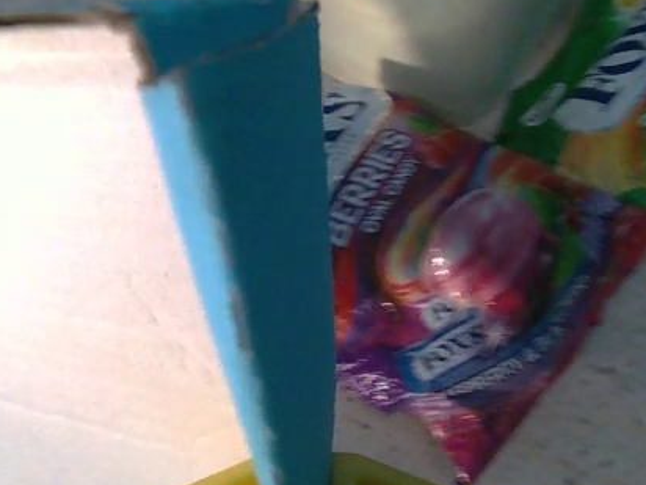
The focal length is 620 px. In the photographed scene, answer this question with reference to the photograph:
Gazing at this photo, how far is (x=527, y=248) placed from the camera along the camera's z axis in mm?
211

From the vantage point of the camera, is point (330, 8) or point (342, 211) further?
point (330, 8)

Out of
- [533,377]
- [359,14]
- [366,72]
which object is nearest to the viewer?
[533,377]

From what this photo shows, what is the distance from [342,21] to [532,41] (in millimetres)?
86

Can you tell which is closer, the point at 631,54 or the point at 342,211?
the point at 342,211

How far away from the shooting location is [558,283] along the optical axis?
21.3 cm

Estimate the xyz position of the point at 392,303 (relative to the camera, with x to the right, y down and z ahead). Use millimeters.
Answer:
(25, 22, 223)

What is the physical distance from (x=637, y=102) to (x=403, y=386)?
15.2cm

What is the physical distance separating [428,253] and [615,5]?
0.167 m

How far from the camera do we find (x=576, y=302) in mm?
217

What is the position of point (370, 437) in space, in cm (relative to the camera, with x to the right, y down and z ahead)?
(1.8, 7.3, 22.8)

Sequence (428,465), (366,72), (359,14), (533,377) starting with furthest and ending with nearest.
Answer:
(366,72)
(359,14)
(428,465)
(533,377)

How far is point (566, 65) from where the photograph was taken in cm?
28.3

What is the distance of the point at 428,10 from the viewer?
0.767ft

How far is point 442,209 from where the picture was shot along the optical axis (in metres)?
0.214

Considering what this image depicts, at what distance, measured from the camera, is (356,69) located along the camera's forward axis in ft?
0.933

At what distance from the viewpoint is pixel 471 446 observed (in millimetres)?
199

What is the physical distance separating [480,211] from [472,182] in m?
0.013

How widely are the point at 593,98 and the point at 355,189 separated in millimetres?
118

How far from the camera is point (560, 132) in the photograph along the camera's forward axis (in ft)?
0.867

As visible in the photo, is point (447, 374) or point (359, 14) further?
point (359, 14)

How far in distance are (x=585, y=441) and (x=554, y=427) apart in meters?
0.011

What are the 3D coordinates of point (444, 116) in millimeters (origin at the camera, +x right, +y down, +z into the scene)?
(54, -56, 280)
